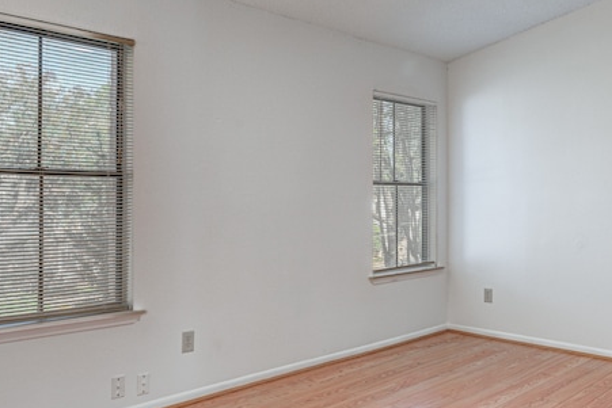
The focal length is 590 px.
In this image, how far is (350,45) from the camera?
4.49 m

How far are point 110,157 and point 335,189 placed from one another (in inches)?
67.5

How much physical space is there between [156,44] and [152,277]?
133 cm

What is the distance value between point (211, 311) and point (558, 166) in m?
2.97

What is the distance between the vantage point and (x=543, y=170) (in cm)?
472

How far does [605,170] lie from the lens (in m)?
4.35

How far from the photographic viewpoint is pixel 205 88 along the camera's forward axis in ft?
11.9

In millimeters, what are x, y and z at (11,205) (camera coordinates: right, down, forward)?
(-1408, 3, 2942)

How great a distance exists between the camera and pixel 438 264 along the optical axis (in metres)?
5.34

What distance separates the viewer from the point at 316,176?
4269mm

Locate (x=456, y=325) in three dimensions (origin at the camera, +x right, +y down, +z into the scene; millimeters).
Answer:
(1393, 1127, 5359)

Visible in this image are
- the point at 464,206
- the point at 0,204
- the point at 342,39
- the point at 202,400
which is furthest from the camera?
the point at 464,206

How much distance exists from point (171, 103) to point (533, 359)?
10.5 ft

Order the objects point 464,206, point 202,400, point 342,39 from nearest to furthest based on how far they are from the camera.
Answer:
1. point 202,400
2. point 342,39
3. point 464,206

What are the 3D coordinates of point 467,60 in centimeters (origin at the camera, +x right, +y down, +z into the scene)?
(148, -132, 523)

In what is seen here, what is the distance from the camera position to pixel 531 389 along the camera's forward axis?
145 inches

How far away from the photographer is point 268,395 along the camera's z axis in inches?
145

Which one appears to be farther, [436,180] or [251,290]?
[436,180]

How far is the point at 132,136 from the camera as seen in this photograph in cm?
330

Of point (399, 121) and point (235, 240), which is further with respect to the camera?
point (399, 121)

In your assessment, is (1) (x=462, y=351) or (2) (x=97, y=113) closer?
(2) (x=97, y=113)

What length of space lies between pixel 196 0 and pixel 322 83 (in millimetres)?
1122

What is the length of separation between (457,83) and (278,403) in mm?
3300
